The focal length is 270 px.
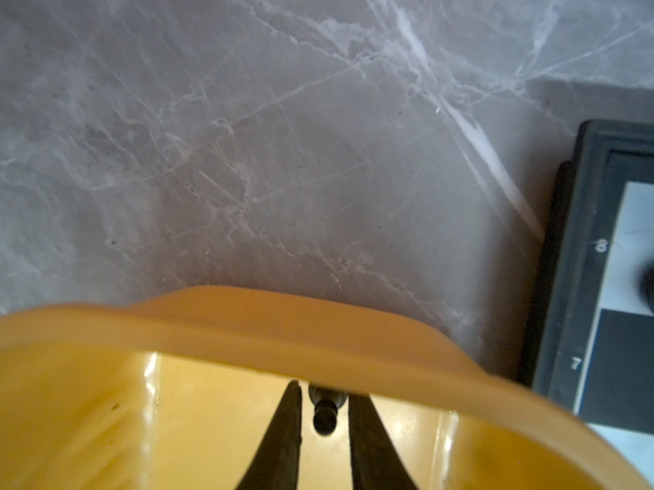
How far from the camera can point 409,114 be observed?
0.103 meters

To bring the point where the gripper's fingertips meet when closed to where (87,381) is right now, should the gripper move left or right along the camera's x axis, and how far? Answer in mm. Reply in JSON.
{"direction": "left", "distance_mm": 82}

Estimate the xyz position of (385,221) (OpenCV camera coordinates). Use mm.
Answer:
(23, -9, 108)

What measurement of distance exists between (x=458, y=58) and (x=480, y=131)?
26mm

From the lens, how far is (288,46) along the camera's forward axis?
10.4cm

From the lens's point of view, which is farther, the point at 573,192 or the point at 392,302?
the point at 392,302

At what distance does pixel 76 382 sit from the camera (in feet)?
0.299

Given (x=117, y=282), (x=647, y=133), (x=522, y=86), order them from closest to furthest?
(x=647, y=133) → (x=522, y=86) → (x=117, y=282)

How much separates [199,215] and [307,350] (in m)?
0.088

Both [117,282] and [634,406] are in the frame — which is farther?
[117,282]

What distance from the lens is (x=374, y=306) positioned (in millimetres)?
113

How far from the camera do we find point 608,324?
8.5 centimetres

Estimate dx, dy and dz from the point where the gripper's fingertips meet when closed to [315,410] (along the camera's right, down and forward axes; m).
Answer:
(-0.003, 0.006, 0.004)

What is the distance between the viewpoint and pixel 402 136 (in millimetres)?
104

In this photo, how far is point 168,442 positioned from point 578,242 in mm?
173

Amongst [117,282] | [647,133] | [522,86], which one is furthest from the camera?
[117,282]

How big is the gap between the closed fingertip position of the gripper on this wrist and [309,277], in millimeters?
42

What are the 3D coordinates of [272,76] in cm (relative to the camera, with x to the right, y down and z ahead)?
(-2.1, -6.1, 10.6)

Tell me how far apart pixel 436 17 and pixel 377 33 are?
2.2cm

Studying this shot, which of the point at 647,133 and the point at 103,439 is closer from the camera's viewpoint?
the point at 647,133

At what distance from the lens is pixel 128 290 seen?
122mm

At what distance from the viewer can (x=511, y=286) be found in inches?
4.20

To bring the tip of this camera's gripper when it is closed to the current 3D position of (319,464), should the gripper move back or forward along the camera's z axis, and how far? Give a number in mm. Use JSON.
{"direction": "forward", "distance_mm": 24}

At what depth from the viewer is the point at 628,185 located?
8.1 cm

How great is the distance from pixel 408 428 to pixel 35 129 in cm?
19.7

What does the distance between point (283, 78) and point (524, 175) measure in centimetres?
9.8

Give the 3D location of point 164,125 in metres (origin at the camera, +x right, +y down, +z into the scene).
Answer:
(-0.067, -0.046, 0.112)
